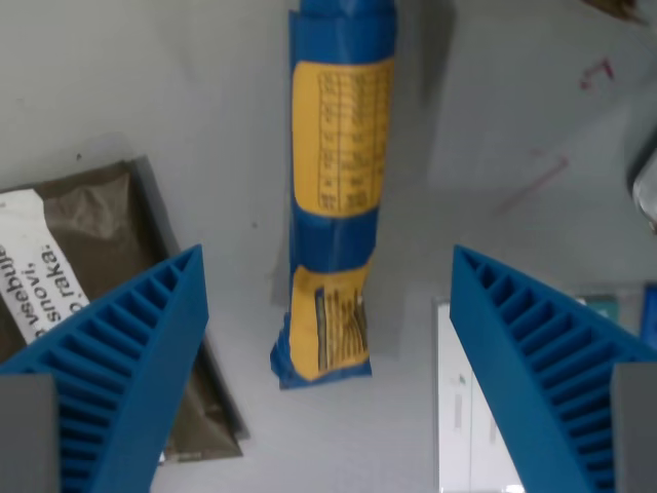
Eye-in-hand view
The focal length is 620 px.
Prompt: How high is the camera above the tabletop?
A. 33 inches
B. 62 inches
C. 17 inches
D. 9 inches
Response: D.

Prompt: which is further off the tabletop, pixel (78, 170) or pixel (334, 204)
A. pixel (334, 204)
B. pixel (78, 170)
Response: A.

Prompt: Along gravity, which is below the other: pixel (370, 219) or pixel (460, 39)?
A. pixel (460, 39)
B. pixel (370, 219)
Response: A.

